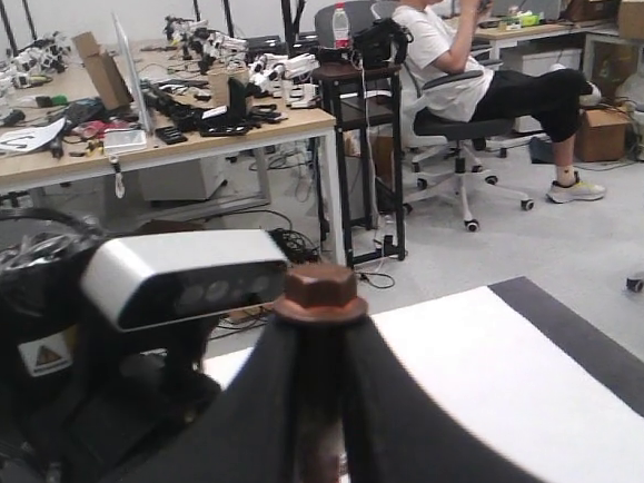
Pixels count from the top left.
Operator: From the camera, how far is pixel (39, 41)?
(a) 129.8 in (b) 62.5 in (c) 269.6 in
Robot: a
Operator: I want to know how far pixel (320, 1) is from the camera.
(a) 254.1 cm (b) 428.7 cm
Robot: b
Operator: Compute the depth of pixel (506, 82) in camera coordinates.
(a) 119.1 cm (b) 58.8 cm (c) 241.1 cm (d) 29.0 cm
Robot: c
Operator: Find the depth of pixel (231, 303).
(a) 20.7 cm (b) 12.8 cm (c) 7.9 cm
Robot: a
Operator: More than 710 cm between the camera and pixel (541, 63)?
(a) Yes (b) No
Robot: b
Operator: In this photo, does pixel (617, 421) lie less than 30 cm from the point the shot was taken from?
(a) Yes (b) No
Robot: b
